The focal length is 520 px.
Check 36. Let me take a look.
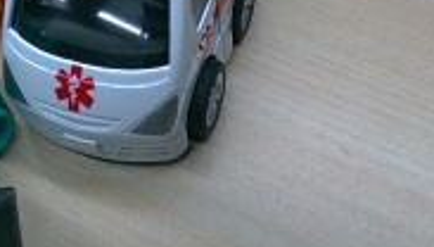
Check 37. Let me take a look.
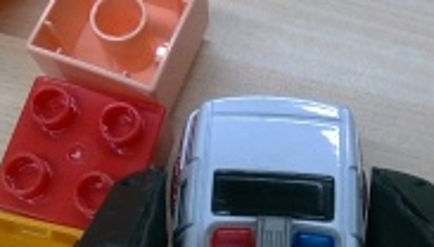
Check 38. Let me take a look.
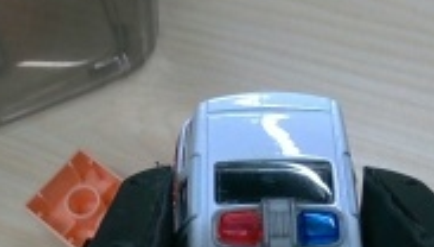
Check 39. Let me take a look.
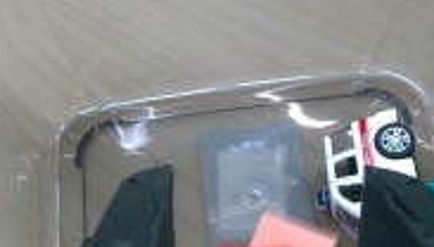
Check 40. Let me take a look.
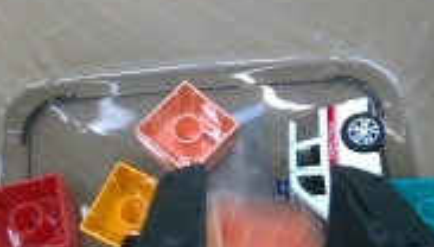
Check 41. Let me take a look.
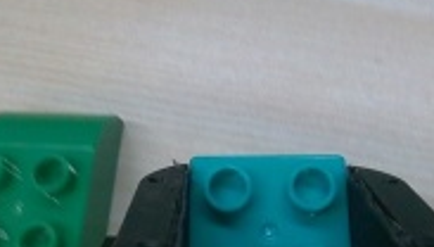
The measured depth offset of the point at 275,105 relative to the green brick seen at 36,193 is 1.0 inches.
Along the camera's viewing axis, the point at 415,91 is 5.7 inches out.
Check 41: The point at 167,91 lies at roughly 6.0 inches from the camera.
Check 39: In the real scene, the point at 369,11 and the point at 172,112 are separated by 5.0 inches, point to point.
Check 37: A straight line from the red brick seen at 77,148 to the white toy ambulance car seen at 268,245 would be 2.3 inches long.
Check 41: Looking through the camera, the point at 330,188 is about 3.8 inches away.
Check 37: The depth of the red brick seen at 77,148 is 4.4 inches.
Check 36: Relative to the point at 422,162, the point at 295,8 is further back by 1.0 inches.
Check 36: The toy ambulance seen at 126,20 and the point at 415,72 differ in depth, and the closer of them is the toy ambulance seen at 126,20.
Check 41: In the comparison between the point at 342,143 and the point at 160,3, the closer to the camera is the point at 342,143.
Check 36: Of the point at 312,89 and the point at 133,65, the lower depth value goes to the point at 133,65.
